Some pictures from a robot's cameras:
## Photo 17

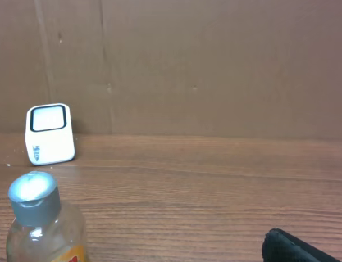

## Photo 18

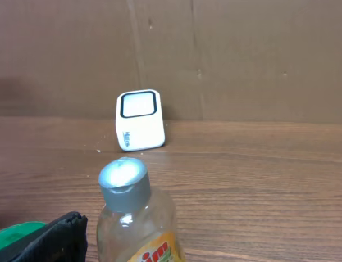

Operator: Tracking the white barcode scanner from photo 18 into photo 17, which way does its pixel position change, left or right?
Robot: left
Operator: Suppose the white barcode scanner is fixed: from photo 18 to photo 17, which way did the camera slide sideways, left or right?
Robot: right
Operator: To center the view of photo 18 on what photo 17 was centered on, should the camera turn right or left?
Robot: right
